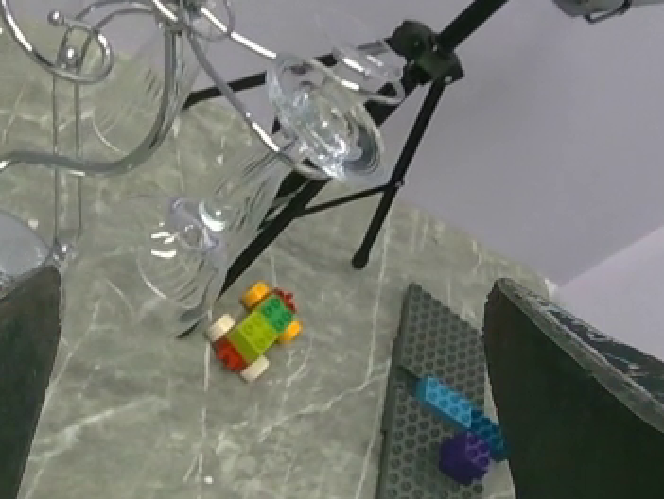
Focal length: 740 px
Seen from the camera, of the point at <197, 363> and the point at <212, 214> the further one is the point at <197, 363>.
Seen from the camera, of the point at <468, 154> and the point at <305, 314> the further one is the point at <468, 154>.
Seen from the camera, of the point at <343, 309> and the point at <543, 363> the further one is the point at <343, 309>.
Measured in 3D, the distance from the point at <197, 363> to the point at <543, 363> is 0.569 m.
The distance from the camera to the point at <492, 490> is 0.833 m.
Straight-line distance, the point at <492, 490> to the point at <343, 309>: 0.257 m.
